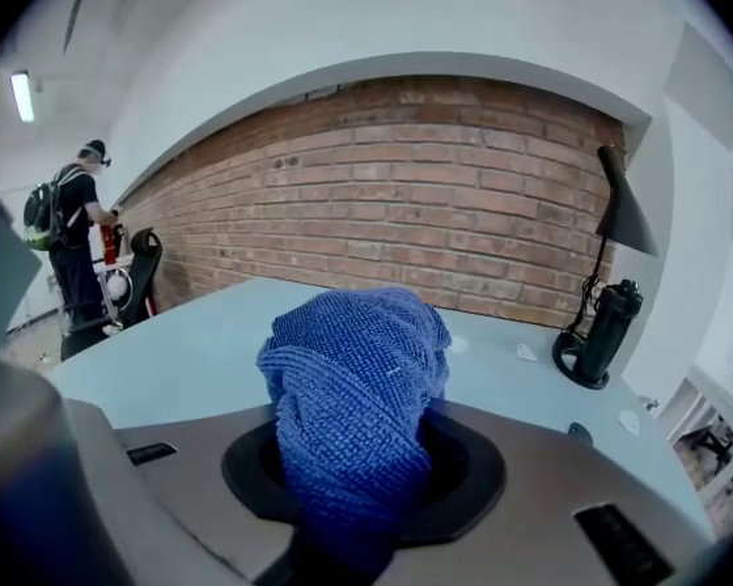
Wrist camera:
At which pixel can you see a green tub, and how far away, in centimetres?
There isn't a green tub in this view.
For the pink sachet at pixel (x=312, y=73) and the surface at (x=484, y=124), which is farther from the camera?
No pink sachet in view, so I can't say.
I'm checking: the cloth at pixel (x=357, y=390) further than 20 cm from the camera? (yes/no)
no
Which has the lower depth value, the surface at (x=536, y=215) or the surface at (x=242, y=416)?
the surface at (x=242, y=416)
